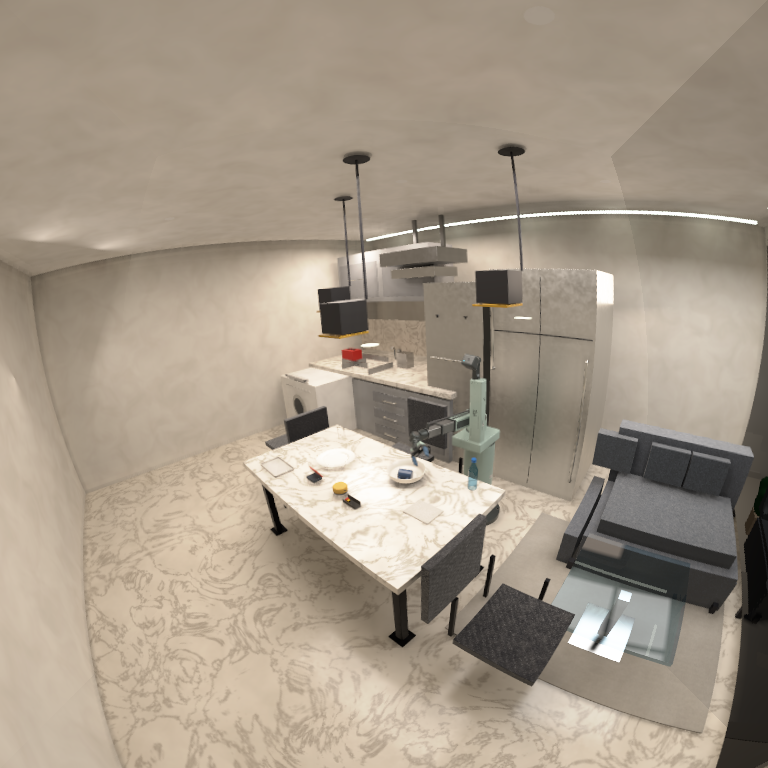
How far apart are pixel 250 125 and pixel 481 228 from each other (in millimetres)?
4027

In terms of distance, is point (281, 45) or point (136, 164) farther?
point (136, 164)

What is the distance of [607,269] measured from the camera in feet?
11.046

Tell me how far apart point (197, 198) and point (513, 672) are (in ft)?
11.885

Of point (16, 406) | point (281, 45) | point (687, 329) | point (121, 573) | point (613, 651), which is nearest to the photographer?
point (281, 45)

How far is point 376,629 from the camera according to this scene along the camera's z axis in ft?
6.048

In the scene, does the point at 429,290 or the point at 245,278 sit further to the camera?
the point at 245,278

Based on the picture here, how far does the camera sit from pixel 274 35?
605mm

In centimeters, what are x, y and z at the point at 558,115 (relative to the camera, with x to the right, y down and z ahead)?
(87.6, -134.7, 114.4)

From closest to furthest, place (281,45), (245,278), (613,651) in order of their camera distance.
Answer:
(281,45)
(613,651)
(245,278)

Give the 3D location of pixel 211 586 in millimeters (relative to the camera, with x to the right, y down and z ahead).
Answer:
(-1410, 1655, 2151)

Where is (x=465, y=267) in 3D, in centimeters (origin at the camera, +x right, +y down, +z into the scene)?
(125.8, -179.8, 487.8)

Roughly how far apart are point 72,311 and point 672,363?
745.7 centimetres

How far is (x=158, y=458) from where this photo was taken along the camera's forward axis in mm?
4012

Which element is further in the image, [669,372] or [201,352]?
[201,352]

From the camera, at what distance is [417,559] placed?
5.166ft

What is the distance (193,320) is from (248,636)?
13.005 feet

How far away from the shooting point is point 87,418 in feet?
10.523

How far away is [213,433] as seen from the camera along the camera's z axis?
4604mm

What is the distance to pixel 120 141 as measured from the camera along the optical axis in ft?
3.031

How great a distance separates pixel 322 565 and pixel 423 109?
3.154 m

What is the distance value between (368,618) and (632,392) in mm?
3948

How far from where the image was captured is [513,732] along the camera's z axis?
99.3cm
